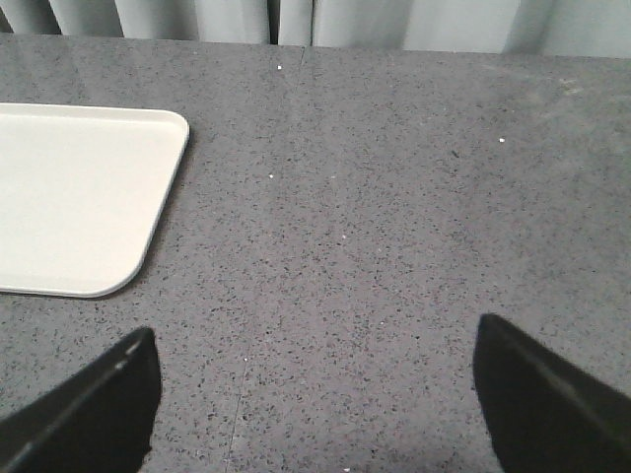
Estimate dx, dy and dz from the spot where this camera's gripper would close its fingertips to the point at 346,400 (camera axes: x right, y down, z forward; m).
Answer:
(0.019, 0.083, 0.203)

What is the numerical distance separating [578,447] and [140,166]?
448 millimetres

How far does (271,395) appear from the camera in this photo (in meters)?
0.322

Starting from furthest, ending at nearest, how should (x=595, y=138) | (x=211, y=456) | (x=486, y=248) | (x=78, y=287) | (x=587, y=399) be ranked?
(x=595, y=138)
(x=486, y=248)
(x=78, y=287)
(x=211, y=456)
(x=587, y=399)

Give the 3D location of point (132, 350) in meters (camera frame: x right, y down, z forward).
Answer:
(-0.037, 0.026, 0.100)

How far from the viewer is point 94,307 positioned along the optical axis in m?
0.364

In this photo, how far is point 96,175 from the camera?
454mm

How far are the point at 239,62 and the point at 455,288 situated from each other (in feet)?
1.236

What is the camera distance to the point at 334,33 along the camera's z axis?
604 millimetres

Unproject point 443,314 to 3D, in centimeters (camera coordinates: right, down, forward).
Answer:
(9.7, 6.7, 36.1)

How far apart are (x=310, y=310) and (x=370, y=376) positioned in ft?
0.214

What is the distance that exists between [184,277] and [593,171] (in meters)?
0.384

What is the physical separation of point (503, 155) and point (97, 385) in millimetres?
460

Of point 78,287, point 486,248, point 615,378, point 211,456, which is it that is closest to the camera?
point 211,456

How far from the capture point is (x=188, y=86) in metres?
0.552

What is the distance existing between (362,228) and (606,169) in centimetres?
24.6

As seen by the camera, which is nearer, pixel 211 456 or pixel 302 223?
pixel 211 456

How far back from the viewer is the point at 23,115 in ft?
1.677

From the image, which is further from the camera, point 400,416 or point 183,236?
point 183,236

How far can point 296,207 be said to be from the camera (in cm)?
43.1

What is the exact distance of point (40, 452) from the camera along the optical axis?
6.9 cm

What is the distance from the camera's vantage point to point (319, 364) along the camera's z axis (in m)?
0.336

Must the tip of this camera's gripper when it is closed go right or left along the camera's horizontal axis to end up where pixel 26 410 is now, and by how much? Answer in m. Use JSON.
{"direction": "left", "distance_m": 0.050}

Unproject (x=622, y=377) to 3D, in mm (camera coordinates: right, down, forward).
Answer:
(209, 103, 330)

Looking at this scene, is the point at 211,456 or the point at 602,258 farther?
the point at 602,258

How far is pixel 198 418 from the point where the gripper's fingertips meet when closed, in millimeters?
229

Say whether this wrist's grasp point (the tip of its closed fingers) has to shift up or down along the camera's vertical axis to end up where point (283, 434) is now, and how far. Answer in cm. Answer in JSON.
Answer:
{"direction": "down", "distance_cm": 9.9}
